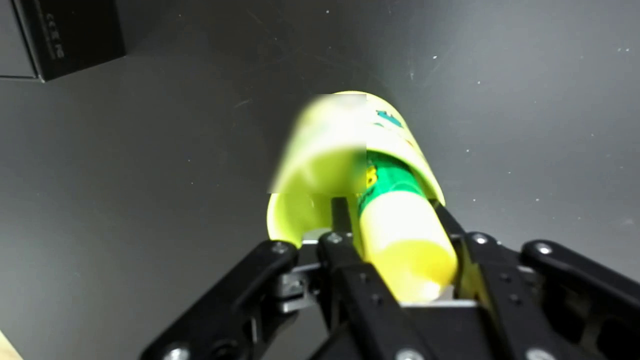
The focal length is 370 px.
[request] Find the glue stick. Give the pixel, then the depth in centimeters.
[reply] (400, 224), 13.0 cm
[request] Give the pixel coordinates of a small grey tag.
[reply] I can't tell, because I don't see any small grey tag.
